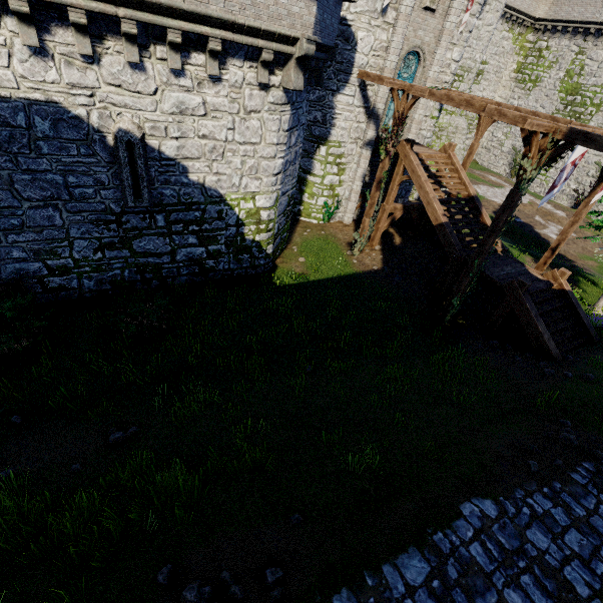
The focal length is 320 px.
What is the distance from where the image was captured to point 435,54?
15723 mm

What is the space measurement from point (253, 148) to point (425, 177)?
26.7 feet

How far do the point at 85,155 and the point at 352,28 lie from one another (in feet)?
40.6

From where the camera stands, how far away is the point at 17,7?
6626mm

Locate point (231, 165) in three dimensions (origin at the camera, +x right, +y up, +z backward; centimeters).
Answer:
(-236, 465, -1093)

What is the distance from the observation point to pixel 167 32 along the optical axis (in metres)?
7.88

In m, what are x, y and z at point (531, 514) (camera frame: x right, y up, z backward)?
(3.86, -3.56, -5.32)

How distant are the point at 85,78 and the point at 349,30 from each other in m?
11.5

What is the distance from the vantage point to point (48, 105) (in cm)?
801

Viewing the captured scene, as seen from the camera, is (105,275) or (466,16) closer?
(105,275)

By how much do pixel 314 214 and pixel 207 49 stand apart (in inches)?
444

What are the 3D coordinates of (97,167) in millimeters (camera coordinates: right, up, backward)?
(-5825, 3850, -9273)

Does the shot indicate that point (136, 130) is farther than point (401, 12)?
No

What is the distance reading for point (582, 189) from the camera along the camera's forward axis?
30012 mm

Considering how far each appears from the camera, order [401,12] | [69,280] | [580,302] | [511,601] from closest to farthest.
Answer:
1. [511,601]
2. [69,280]
3. [401,12]
4. [580,302]

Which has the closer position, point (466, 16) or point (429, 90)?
point (429, 90)

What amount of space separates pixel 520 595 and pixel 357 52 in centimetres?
1835

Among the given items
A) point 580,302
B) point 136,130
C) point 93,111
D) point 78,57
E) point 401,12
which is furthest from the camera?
point 580,302

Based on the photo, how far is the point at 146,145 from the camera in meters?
9.47

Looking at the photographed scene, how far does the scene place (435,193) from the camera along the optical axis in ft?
47.9

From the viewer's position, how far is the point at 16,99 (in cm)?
771

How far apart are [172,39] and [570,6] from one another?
39532mm

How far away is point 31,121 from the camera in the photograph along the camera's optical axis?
8.06m
